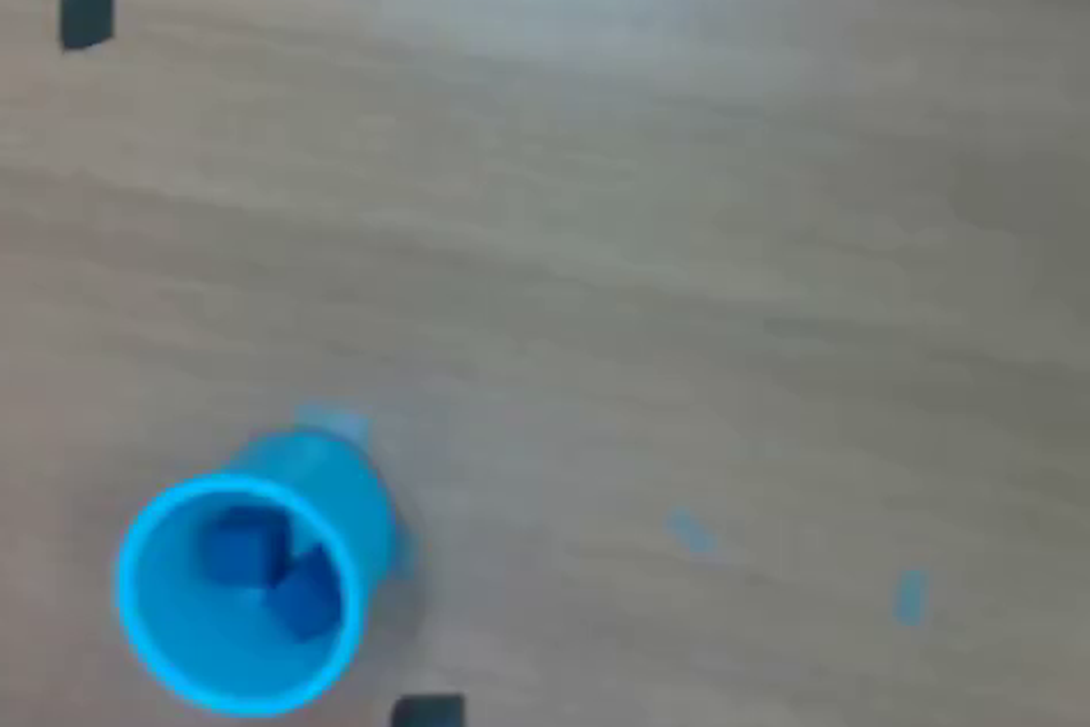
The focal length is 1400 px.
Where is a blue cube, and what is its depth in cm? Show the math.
Pixel: (244, 544)
Edge pixels: (201, 547), (290, 547)
Span in pixels = 290 - 201 = 89 px
Actual span: about 3.7 cm
Distance = focal length * actual span / span in pixels = 1400 * 3.7 / 89 = 58.2 cm
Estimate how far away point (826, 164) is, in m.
0.547
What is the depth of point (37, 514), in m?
0.637
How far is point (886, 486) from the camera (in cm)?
57.2
